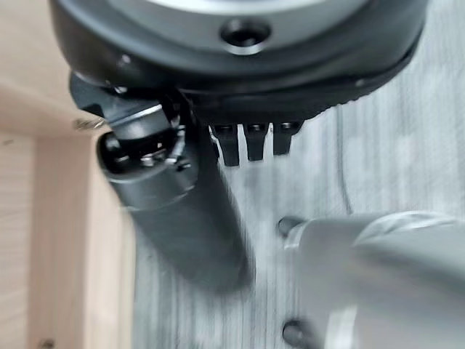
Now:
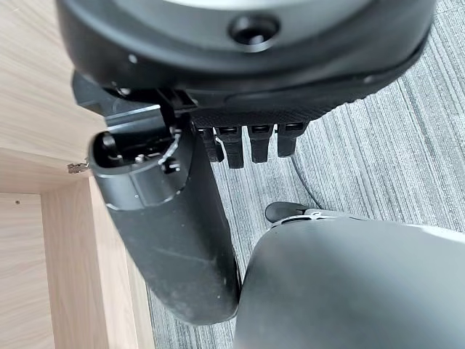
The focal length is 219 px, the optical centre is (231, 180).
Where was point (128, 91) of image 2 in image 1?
on the gripper
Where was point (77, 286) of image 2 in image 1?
[61, 246]
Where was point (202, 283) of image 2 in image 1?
moved
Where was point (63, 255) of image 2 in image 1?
[51, 210]
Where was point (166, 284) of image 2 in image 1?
moved
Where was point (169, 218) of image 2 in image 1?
moved
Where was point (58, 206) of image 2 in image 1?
[54, 156]
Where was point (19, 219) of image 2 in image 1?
[8, 161]
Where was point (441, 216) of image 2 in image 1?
hidden
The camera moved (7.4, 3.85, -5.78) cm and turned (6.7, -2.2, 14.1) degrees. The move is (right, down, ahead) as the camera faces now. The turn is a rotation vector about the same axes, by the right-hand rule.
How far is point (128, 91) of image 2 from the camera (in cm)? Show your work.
In image 1: it moves with the camera, so can't triangulate
Estimated depth ≈ 5.5 cm
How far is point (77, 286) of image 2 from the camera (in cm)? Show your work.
In image 1: (61, 246)
Lens distortion: small
Corrected for the turn = (61, 246) rotated by (-6.7, 2.2, -14.1) degrees = (90, 313)
Parallax in y = 313 - 286 = 27 px
Pixels from centre = 313 - 180 = 133 px
Depth = (focal length · move down - pixels from centre · move ahead) / parallax = (219 · 3.85 - 133 · (-5.78)) / 27 = (843.15 - (-768.74)) / 27 = 1611.89 / 27 = 59.7 cm
